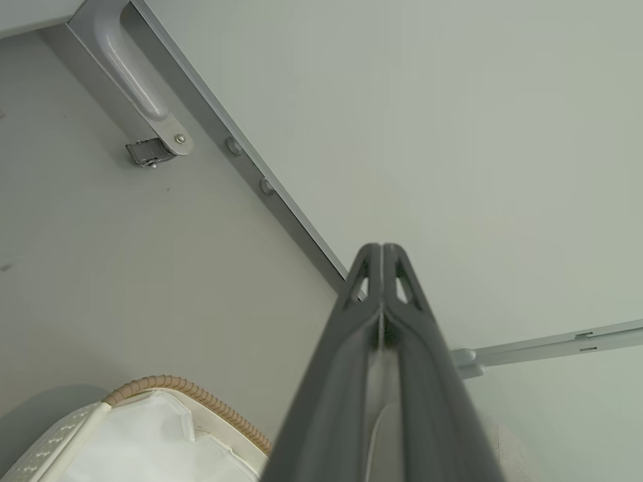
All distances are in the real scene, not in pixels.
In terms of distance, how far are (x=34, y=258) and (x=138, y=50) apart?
15.20 inches

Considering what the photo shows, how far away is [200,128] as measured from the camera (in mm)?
702

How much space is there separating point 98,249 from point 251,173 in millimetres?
342

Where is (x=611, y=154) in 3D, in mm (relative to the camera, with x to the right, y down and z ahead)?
(427, -129, 494)

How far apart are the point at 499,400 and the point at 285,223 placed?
2.432 feet

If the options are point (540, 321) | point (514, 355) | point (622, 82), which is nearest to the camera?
point (622, 82)

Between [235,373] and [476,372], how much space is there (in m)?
0.60

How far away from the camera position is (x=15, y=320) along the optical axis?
0.42 metres

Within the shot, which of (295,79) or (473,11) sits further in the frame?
(295,79)

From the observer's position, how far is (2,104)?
1.518 feet

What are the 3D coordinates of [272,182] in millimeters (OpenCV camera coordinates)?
(-89, -110, 710)

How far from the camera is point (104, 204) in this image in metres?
0.53

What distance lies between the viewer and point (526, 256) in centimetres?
65.1

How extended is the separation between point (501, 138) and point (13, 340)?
65.2 cm

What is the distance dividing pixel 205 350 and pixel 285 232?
0.30 metres

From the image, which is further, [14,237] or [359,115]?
[359,115]

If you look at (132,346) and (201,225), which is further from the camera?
(201,225)

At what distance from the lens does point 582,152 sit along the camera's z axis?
0.51 m

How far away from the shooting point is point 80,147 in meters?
0.52

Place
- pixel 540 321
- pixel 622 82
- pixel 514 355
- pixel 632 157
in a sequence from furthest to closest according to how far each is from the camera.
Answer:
pixel 514 355 → pixel 540 321 → pixel 632 157 → pixel 622 82

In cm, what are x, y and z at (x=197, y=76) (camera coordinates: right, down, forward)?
(-19.6, -26.4, 61.8)

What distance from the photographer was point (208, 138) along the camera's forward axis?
0.71 metres

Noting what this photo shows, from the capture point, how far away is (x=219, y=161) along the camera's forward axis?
71.7 cm
